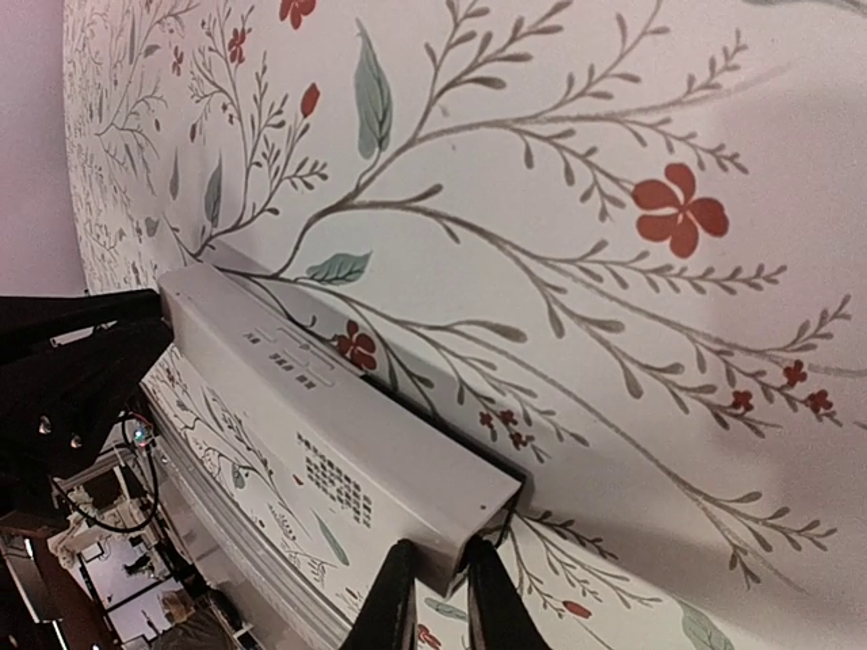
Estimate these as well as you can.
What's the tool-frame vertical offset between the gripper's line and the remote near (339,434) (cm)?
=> up 2.2 centimeters
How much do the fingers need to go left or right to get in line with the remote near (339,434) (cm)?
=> left 2.3 centimeters
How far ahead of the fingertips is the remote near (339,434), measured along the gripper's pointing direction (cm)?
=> around 1.8 centimeters
